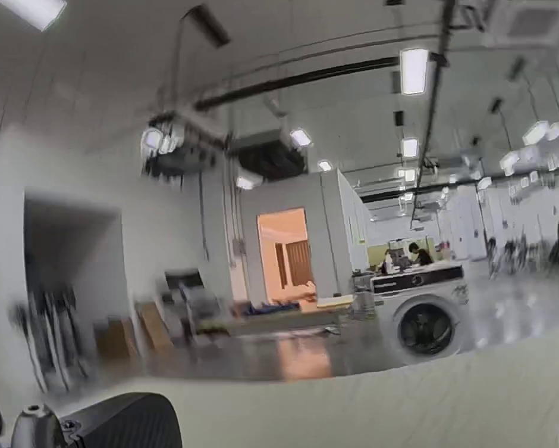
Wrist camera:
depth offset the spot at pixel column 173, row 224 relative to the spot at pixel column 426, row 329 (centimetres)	484
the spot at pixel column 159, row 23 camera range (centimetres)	524
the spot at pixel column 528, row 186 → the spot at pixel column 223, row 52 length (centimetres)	777
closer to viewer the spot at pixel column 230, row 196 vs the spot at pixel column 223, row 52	spot at pixel column 223, row 52
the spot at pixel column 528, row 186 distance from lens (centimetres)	673
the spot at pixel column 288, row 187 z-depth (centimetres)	758
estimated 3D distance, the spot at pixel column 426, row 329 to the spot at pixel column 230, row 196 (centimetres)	600
